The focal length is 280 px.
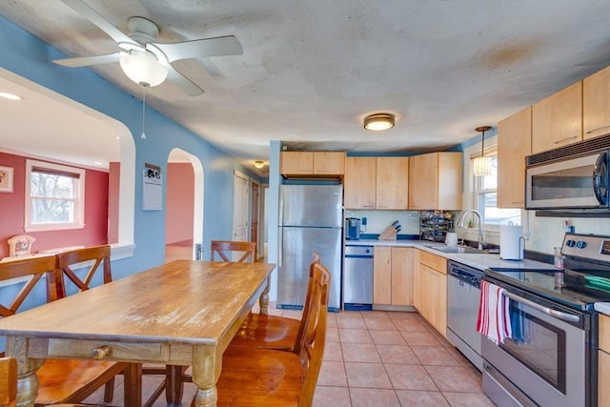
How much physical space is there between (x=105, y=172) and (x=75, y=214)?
1269 mm

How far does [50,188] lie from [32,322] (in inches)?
259

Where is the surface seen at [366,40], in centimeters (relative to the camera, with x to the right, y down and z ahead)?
(33, -87, 152)

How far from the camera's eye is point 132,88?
7.21 feet

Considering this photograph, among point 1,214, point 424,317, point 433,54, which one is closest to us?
point 433,54

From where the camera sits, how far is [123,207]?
2.39m

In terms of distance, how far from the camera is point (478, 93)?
2.17 metres

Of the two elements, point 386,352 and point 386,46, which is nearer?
point 386,46

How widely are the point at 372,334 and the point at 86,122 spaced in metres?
3.92

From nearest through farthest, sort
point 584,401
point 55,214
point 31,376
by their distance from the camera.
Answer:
point 31,376 → point 584,401 → point 55,214

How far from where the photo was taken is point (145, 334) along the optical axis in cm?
94

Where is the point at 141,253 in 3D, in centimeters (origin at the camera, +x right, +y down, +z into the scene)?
(-146, 44, 253)

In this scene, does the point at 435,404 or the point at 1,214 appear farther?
the point at 1,214

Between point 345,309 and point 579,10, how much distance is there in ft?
10.9

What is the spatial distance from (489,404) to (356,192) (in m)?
2.55

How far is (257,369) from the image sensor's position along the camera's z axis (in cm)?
129

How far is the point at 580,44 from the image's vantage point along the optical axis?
5.06 feet

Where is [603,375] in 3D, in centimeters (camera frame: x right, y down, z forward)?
(125, 72, 119)

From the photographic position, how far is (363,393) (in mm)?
1948

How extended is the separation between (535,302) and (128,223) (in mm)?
2864

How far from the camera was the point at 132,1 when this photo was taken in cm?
125

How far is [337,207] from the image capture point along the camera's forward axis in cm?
357
